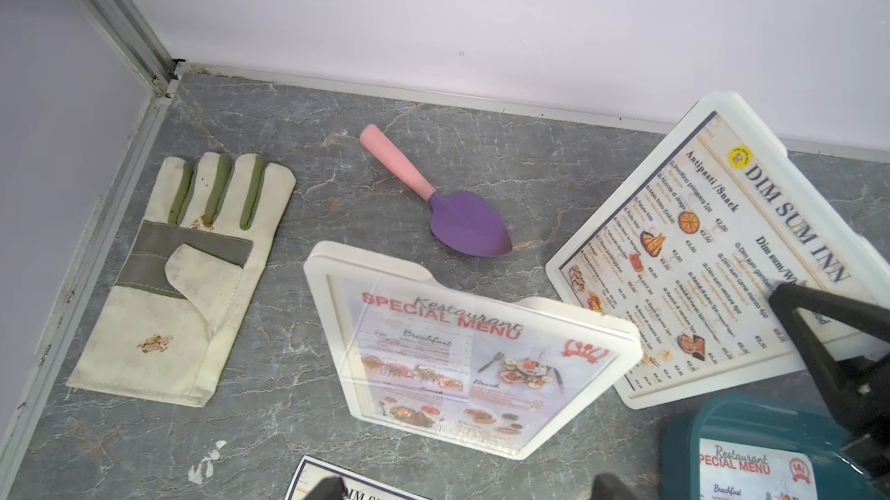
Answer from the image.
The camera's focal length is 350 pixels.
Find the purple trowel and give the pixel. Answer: (460,223)
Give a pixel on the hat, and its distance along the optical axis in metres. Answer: not in view
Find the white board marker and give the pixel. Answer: no white board marker in view
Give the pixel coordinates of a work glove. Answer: (183,281)
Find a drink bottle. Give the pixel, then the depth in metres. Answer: not found
